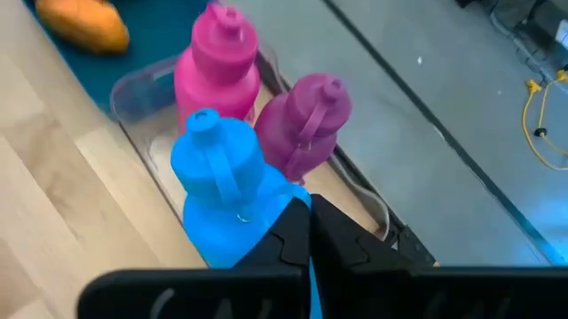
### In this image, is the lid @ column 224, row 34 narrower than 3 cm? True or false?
False.

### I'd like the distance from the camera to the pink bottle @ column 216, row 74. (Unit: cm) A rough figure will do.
22

